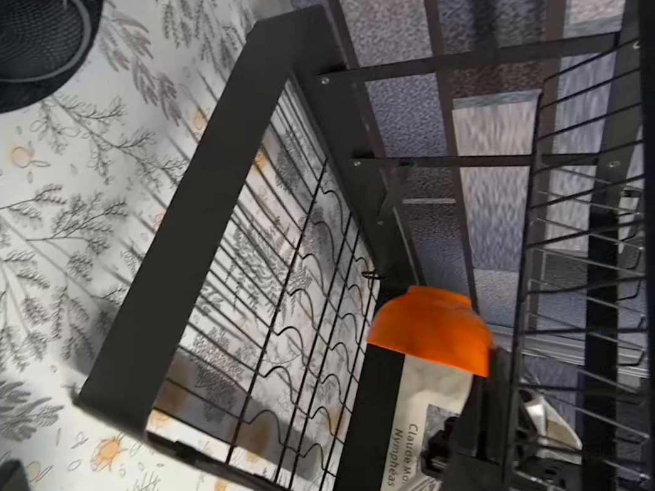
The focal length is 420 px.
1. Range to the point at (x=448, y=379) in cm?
approx. 65.2 centimeters
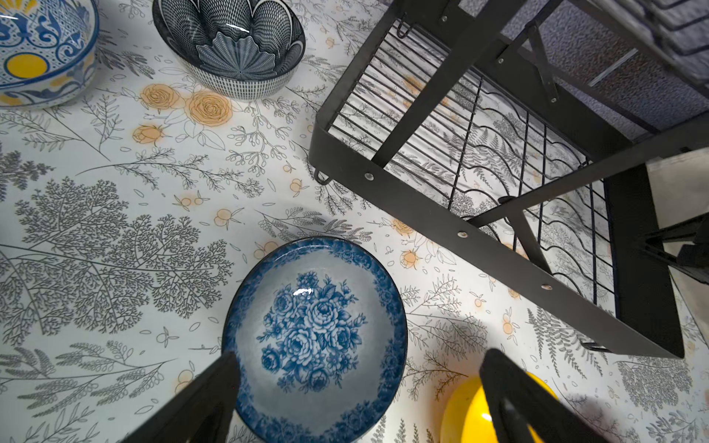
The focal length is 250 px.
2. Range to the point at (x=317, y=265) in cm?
approx. 19.9 centimeters
